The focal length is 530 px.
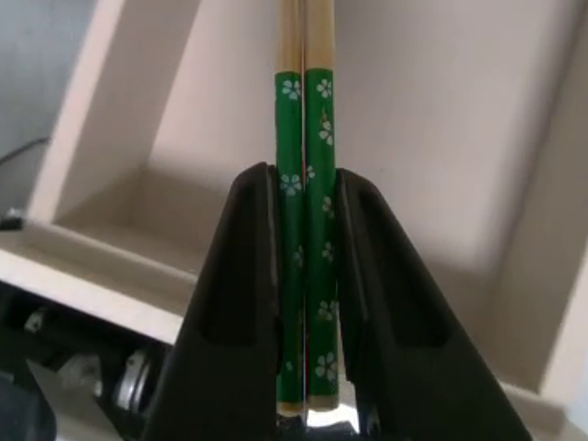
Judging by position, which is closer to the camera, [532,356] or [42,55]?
[532,356]

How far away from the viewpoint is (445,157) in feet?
1.46

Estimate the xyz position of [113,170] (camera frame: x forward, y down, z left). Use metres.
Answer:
(0.392, -0.038, 0.137)

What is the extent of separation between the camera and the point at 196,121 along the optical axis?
45.7 centimetres

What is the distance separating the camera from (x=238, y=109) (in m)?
0.46

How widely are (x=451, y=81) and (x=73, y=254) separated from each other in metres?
0.32

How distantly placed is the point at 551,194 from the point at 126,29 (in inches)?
12.17

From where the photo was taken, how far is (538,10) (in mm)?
425

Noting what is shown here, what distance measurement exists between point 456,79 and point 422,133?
51mm

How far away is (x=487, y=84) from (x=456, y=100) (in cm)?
2.7

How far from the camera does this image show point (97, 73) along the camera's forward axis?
1.059 feet

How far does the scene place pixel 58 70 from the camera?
32.82 inches

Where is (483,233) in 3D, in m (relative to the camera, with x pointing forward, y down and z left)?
(0.441, 0.010, -0.154)

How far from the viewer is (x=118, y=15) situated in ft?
1.06

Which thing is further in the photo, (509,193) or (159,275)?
(509,193)

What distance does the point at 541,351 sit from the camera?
1.015ft

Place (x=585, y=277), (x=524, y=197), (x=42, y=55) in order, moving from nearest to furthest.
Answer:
(x=585, y=277) < (x=524, y=197) < (x=42, y=55)

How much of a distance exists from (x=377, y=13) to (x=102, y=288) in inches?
12.35

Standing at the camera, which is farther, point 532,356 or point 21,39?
point 21,39

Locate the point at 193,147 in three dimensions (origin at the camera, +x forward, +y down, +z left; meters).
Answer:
(0.458, -0.064, 0.089)

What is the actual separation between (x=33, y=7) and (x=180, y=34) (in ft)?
1.83

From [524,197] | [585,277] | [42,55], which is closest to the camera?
[585,277]

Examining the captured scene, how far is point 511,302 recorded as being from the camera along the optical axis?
1.268 feet
